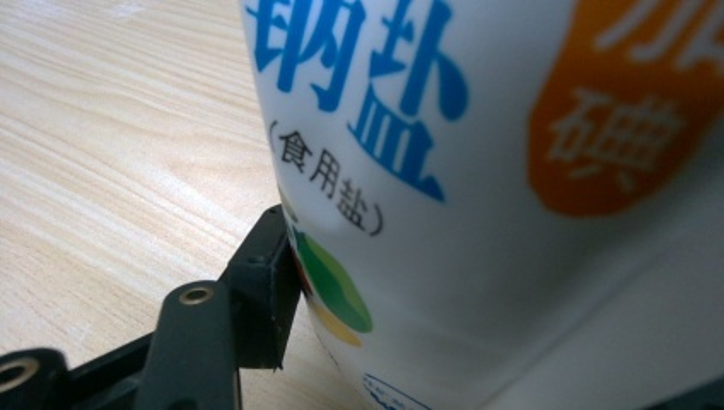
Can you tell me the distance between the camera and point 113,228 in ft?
0.472

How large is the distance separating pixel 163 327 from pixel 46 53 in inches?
9.19

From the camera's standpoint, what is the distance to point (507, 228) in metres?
0.047

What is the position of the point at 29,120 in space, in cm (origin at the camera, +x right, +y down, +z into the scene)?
(-16.0, -4.1, 17.7)

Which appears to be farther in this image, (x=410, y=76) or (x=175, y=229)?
(x=175, y=229)

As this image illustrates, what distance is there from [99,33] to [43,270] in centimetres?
17.2

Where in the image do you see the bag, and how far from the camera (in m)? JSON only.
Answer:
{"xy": [477, 171], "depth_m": 0.045}

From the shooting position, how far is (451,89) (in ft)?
0.136

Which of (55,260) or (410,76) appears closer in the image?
(410,76)

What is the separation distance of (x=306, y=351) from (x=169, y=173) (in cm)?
10.0

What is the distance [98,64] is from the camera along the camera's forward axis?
21.0cm

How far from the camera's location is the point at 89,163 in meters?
0.164

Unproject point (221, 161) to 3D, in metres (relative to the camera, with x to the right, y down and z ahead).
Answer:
(-0.064, -0.021, 0.170)

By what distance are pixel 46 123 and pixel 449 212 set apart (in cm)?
21.1

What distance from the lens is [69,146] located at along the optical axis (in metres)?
0.169

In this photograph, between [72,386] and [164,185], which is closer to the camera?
[72,386]

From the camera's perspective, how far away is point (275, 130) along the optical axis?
0.060 m

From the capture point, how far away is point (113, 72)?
0.677ft
